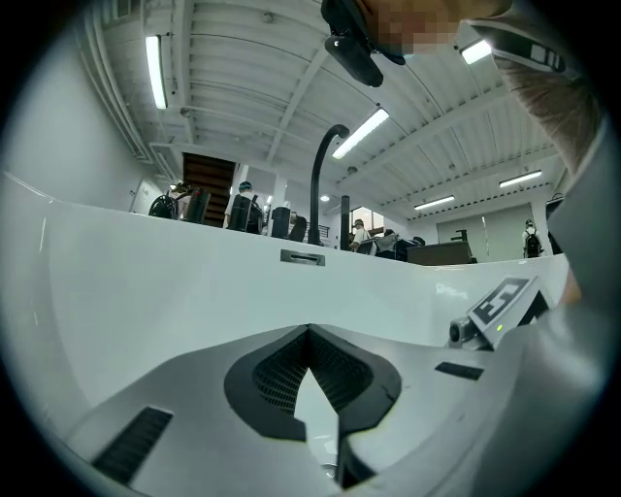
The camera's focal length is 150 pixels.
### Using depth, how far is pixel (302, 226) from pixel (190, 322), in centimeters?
220.2 centimeters

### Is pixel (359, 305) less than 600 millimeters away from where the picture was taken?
yep

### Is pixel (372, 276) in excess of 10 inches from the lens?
yep

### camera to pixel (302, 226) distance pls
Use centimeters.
234.3 centimeters

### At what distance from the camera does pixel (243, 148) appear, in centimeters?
249.7 centimeters

